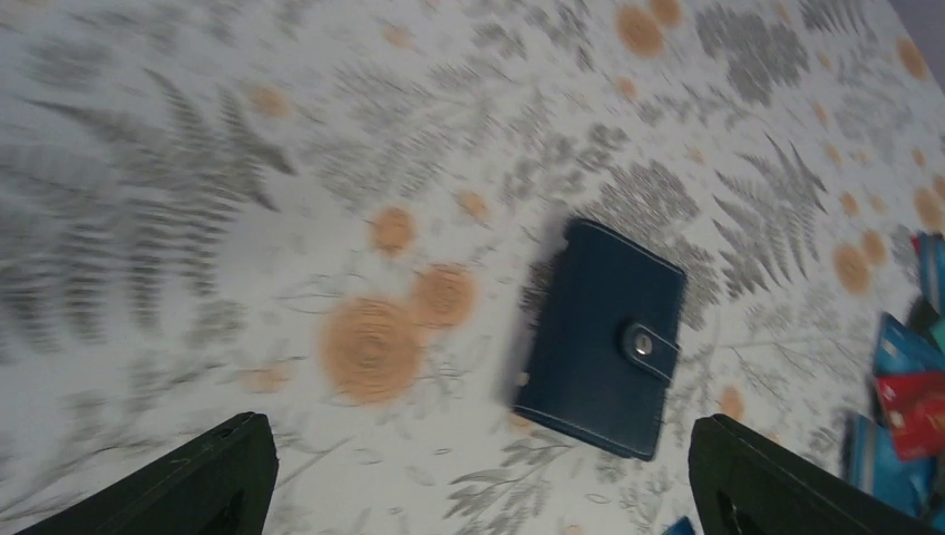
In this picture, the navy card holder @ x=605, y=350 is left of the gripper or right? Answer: Confirmed: right.
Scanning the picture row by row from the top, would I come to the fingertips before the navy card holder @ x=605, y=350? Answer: No.
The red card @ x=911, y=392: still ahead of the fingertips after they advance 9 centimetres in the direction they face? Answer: Yes
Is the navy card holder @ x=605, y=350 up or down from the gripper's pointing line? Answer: Go down.
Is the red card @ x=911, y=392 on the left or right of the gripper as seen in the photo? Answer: I'd say right.
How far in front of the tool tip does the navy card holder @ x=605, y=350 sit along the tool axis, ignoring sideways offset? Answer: Around 12.3 centimetres to go.
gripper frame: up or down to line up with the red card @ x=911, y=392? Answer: The gripper should go down.
